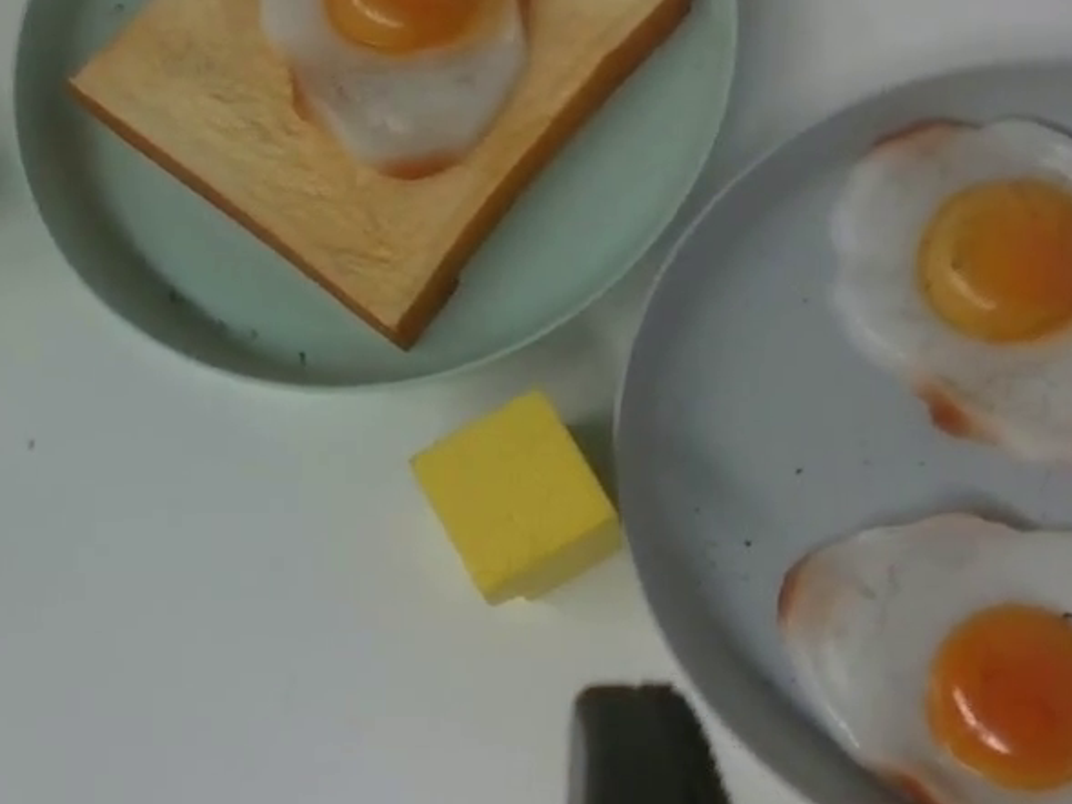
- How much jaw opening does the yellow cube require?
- about 1.4 inches
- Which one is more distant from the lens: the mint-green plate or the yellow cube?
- the mint-green plate
